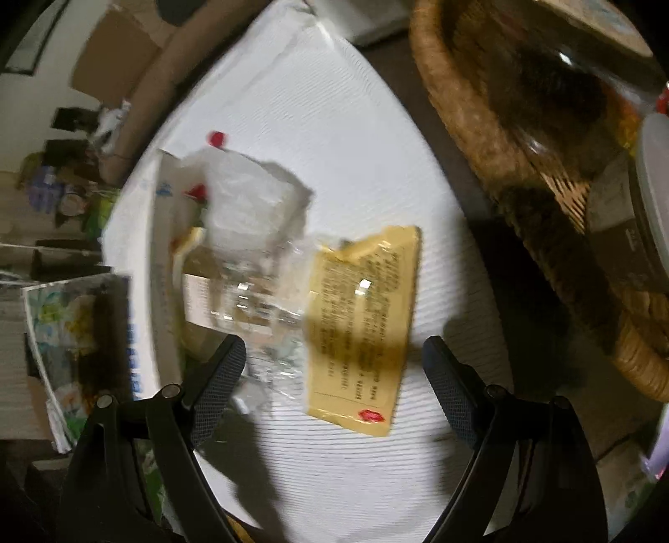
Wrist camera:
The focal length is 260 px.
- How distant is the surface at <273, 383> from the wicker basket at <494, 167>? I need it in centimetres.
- 21.3 centimetres
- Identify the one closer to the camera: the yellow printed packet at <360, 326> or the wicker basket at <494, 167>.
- The wicker basket
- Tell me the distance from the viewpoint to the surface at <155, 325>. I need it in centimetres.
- 16.1 centimetres
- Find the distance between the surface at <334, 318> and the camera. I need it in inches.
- 6.4 inches
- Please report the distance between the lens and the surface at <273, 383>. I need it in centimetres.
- 20.1 centimetres
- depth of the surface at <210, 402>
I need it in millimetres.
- 74 millimetres
